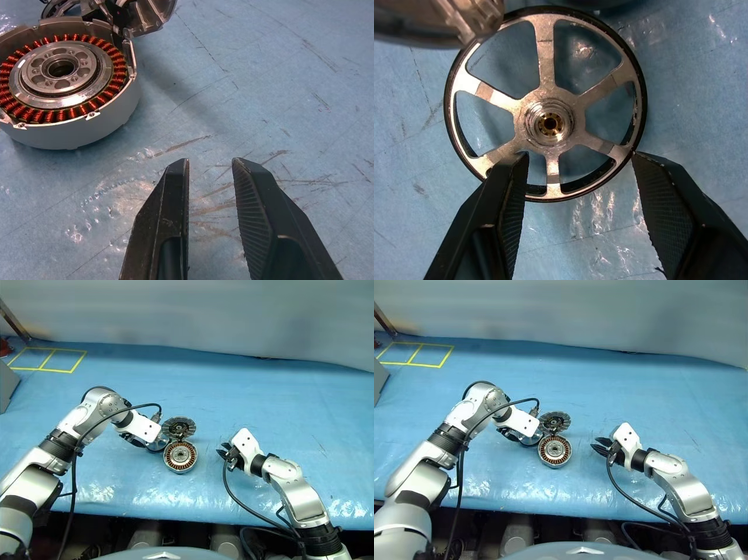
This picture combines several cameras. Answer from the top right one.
Query: Need to know if the spoked rotor located at column 546, row 119 is further from the camera than the spot at column 600, row 216.
Result: No.
Query: From the camera, how far is the spot at column 542, row 72? [cm]
Result: About 10.0 cm.
Query: Looking at this photo, what's the depth of the spot at column 593, row 16? [cm]
Result: 10.0 cm or so.
Query: Say the depth of the spot at column 376, row 238. [cm]
Result: Approximately 17.7 cm.
